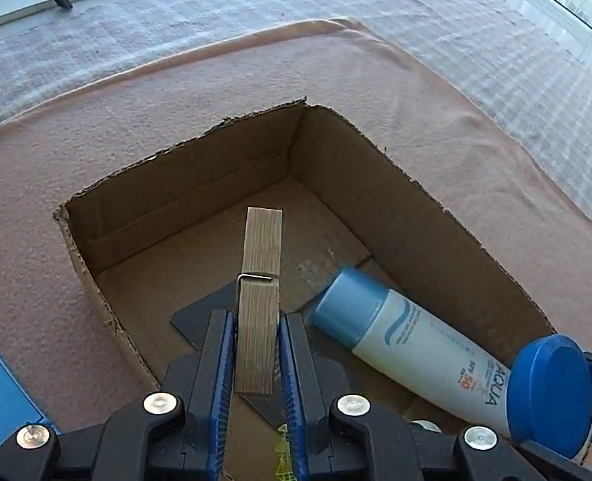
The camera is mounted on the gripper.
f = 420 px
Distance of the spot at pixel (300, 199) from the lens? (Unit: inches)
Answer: The range from the camera to the spot at pixel (300, 199) is 11.0 in.
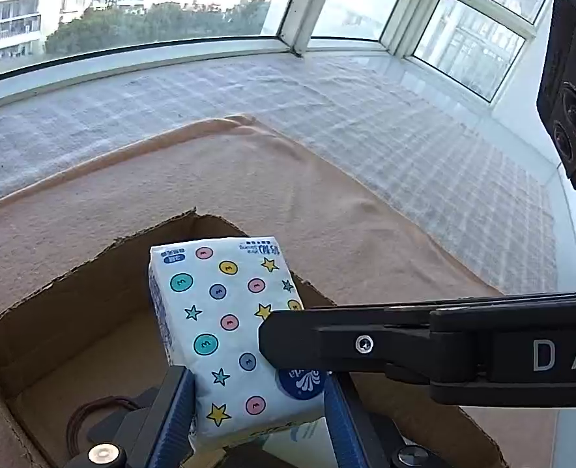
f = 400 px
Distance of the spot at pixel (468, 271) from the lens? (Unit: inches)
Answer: The range from the camera to the spot at pixel (468, 271) is 17.1 in.
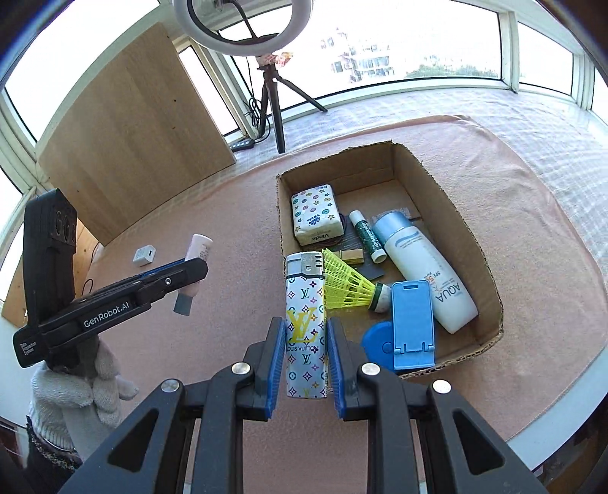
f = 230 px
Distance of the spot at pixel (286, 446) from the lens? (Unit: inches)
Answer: The range from the camera to the spot at pixel (286, 446) is 7.2 in.
